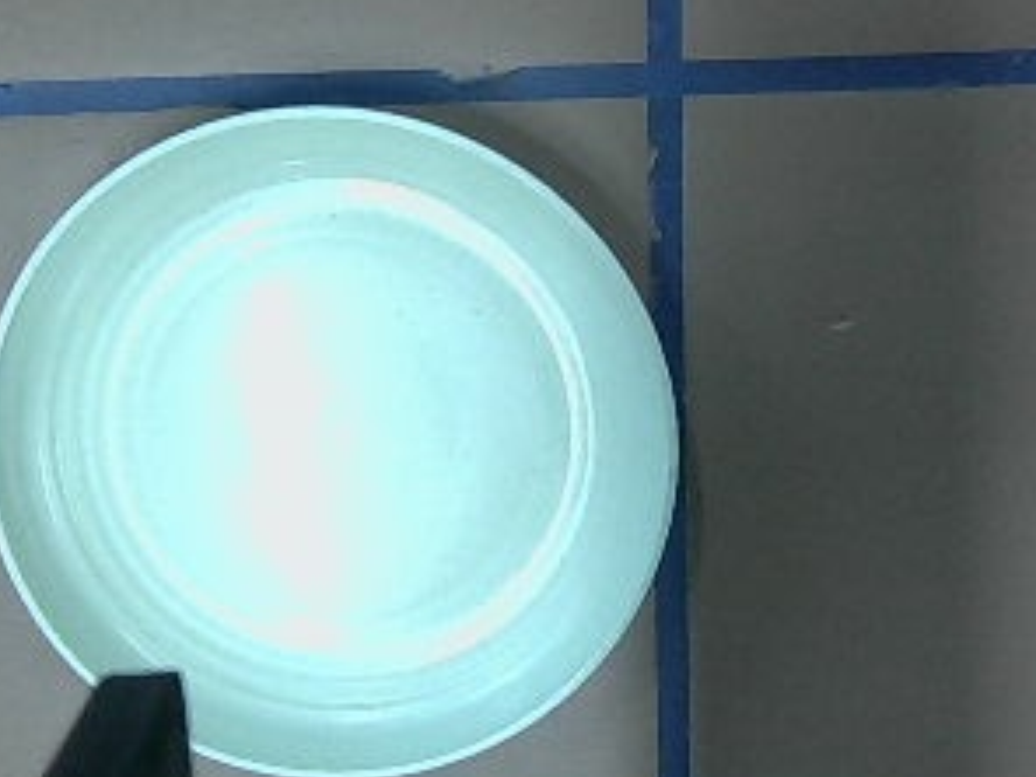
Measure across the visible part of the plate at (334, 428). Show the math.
True size ≈ 20.0 cm
Edge pixels: (35, 252), (625, 627)
Size in the image = √((625 - 35)² + (627 - 252)²) = 699 px
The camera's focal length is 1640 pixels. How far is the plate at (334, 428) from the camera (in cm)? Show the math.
Depth = focal length · true size / size in the image = 1640 · 20.0 / 699 = 46.9 cm
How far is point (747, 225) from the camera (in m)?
0.474
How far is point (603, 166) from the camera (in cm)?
47.1
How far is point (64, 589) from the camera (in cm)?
48.1
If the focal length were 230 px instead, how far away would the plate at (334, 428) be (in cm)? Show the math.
Depth = focal length · true size / size in the image = 230 · 20.0 / 699 = 6.6 cm
